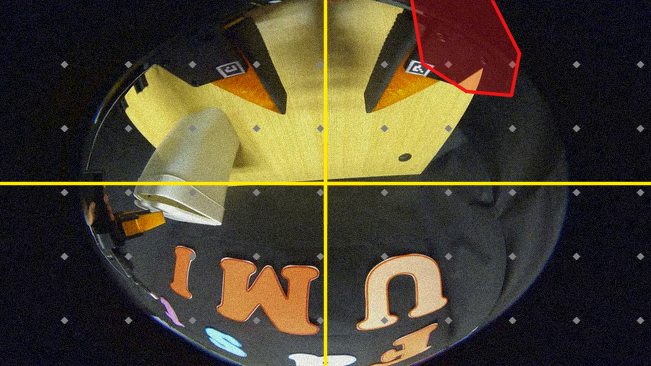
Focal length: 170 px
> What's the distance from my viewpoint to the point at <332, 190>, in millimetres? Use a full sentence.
Relative to the camera, the point at <332, 190> sits at a depth of 604 millimeters.
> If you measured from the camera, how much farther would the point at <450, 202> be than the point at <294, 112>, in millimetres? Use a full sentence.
The front-to-back separation from the point at <294, 112> back to the point at <450, 202> is 142 millimeters.
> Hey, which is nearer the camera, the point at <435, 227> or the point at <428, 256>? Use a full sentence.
Of the point at <428, 256> and the point at <435, 227>, the one nearer the lens is the point at <428, 256>.
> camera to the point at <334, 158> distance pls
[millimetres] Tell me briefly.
The point at <334, 158> sits 545 millimeters from the camera.
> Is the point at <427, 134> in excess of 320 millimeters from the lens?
yep
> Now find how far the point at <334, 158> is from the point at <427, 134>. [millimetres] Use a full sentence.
The 3D distance between the point at <427, 134> and the point at <334, 158> comes to 330 millimeters.
